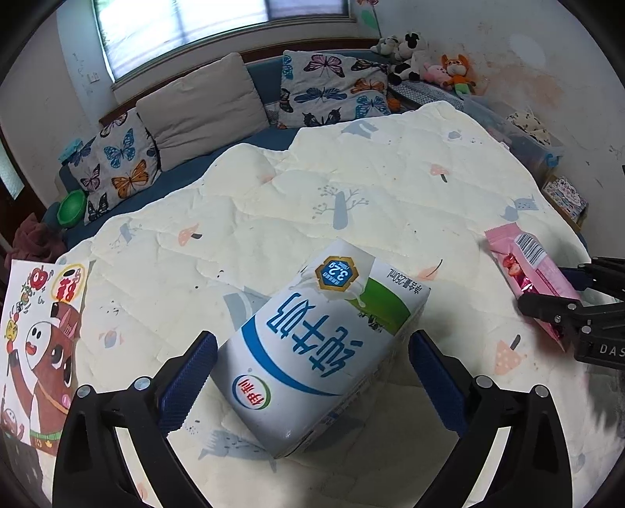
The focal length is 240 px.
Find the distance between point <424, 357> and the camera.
9.0 cm

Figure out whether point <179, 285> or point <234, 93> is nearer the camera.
point <179, 285>

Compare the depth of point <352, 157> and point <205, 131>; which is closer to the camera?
point <352, 157>

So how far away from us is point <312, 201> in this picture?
21.5 cm

